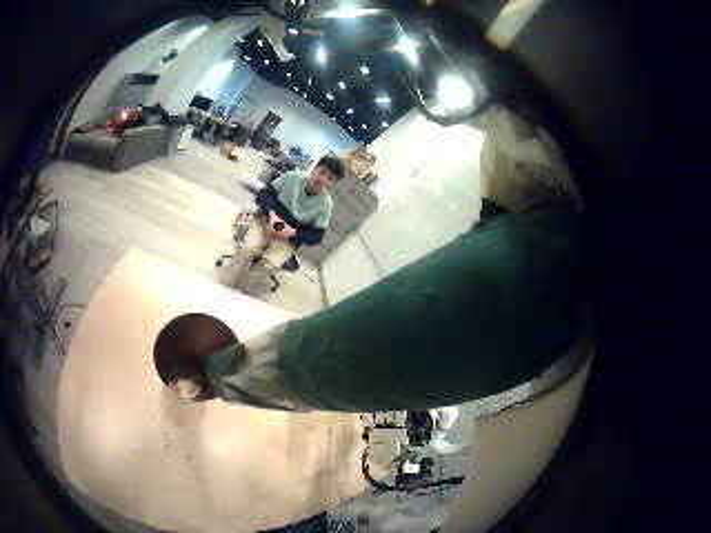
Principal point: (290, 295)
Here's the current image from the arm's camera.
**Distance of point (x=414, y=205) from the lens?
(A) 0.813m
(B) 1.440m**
B

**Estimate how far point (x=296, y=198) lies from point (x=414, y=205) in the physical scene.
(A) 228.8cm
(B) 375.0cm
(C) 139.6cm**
C

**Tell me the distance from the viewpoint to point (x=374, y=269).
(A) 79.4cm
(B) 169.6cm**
B

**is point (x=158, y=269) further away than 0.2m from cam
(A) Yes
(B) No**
A

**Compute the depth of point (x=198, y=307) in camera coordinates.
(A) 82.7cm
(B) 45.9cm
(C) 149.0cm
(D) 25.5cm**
B

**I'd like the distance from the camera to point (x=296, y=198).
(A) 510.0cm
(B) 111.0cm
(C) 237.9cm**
B

